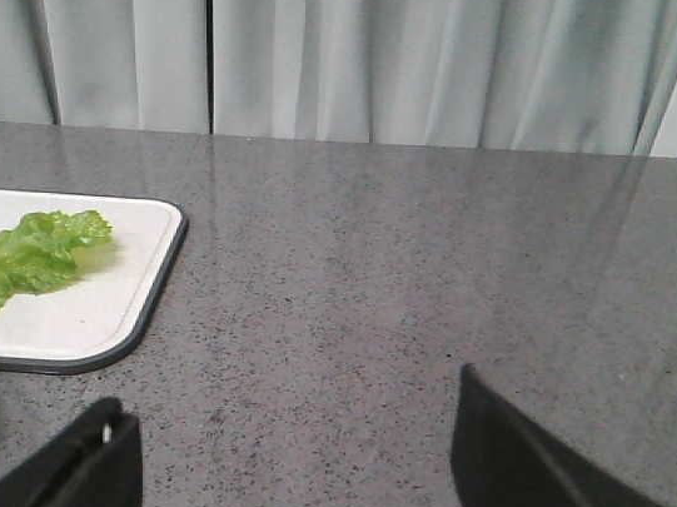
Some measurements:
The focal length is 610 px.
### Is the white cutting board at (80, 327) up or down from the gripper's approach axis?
Go down.

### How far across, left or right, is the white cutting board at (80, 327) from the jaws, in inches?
5.7 inches to the left, more or less.

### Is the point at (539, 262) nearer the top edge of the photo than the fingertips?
Yes.

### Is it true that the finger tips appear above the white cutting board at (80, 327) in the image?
No.

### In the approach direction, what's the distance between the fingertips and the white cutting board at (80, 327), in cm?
Estimated 28.7 centimeters.

